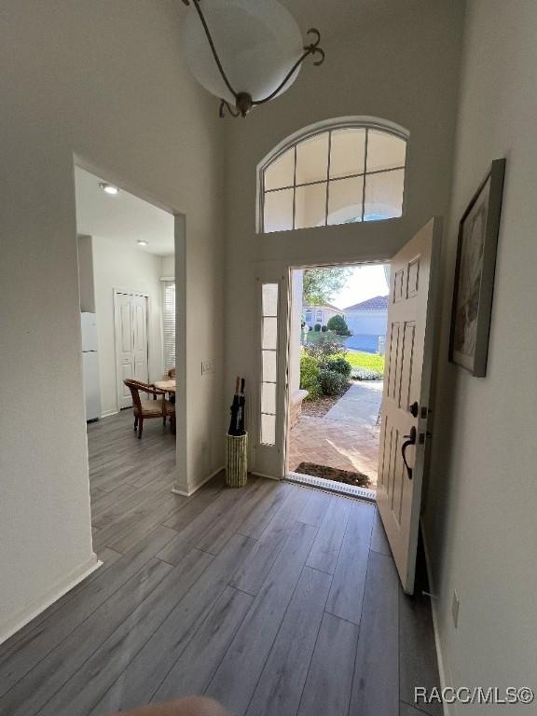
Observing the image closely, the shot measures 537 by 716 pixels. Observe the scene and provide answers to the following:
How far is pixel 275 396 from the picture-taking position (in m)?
2.85

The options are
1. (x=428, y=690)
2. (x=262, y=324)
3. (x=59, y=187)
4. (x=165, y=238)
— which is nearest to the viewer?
(x=428, y=690)

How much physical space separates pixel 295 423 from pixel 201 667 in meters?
3.67

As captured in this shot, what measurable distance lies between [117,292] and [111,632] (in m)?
4.77

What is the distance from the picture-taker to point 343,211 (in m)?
2.54

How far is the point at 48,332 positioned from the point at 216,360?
4.96ft

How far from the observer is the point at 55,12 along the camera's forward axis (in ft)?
4.75

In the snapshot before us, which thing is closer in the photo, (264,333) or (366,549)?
(366,549)

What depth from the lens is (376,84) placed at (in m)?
2.22

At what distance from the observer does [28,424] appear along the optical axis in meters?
1.47

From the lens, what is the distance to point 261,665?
1.33 m

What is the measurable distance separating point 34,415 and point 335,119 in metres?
2.90

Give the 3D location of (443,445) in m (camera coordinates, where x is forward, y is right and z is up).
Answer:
(1.81, 1.05, -0.52)

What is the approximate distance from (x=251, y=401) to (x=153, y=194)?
187 centimetres

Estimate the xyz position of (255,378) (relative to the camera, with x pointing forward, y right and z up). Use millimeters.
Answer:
(2867, -120, -191)

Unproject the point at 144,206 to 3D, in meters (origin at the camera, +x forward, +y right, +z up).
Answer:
(3.57, -1.48, 1.80)

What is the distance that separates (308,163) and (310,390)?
4917 mm

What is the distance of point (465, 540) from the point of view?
3.88 ft

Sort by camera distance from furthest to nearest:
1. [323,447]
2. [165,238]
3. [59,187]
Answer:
1. [165,238]
2. [323,447]
3. [59,187]

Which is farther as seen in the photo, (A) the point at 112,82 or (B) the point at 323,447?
(B) the point at 323,447

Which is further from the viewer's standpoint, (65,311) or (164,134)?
(164,134)

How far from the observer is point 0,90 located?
1284mm

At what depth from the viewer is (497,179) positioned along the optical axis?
1.02m
